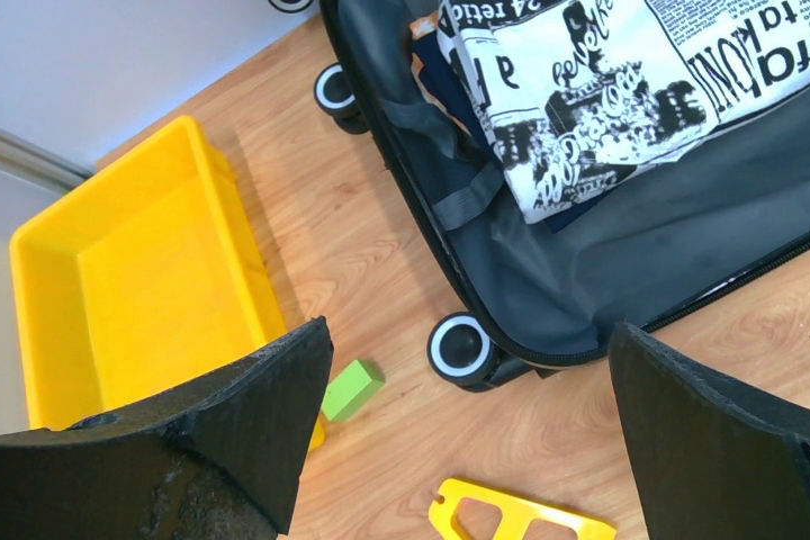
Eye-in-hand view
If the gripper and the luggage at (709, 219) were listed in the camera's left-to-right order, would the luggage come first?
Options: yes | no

no

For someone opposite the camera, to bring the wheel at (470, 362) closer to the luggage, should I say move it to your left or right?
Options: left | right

left

